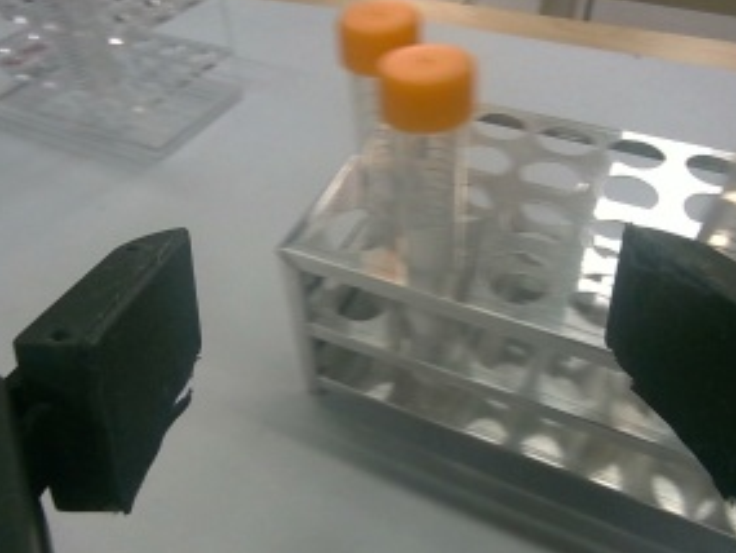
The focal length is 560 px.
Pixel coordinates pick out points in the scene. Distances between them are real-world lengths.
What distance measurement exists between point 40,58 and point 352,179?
0.813ft

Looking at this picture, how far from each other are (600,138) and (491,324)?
0.298 feet

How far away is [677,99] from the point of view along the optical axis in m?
0.353

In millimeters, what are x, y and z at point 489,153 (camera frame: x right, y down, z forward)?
(40, -41, 187)

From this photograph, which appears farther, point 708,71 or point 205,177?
point 708,71

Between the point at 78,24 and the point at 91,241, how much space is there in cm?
11.7

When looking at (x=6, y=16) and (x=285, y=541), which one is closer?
(x=285, y=541)

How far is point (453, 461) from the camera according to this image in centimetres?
19.2

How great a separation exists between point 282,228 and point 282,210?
0.014 meters

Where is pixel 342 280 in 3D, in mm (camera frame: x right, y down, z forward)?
(-7, 1, 156)

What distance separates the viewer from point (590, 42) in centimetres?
45.6

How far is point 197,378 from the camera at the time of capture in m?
0.216

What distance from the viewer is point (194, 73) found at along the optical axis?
0.325 meters

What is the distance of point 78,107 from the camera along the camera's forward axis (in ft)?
1.088

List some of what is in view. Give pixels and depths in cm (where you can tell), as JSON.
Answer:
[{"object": "metal rack", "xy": [541, 344], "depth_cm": 14.1}, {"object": "clear rack", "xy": [86, 45]}]

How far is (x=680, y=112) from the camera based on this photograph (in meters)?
0.342

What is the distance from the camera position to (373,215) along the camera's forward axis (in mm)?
169

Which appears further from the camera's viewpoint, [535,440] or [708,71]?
[708,71]
